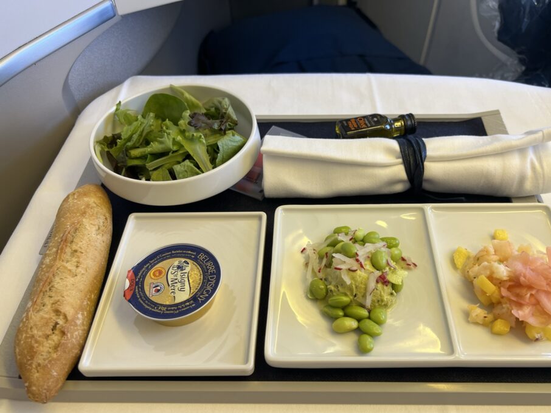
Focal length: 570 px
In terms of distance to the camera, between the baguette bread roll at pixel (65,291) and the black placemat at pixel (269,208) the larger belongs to the black placemat.
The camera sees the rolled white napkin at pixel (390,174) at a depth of 39.3 centimetres.
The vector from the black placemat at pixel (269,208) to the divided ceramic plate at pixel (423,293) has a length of 12.7 centimetres.
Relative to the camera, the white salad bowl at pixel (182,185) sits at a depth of 36.7 centimetres.
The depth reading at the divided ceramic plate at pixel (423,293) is 34.1 centimetres.
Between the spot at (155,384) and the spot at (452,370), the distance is 16.6 centimetres.
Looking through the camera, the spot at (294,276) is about 35.1 centimetres away.
